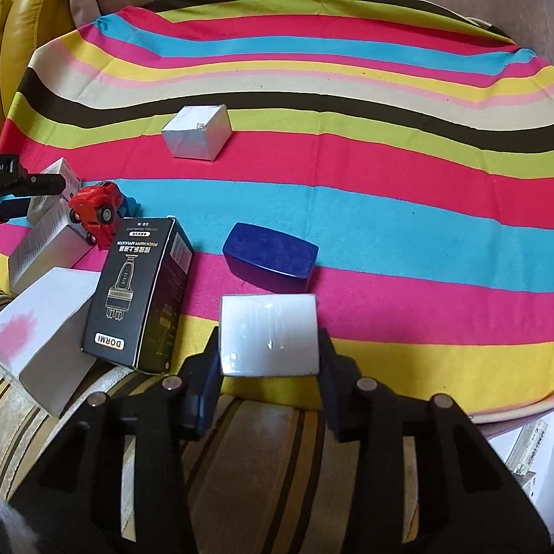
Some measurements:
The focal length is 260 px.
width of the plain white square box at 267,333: 3.9 centimeters.
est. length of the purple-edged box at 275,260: 4.8 centimeters.
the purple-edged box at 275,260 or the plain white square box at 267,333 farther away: The purple-edged box.
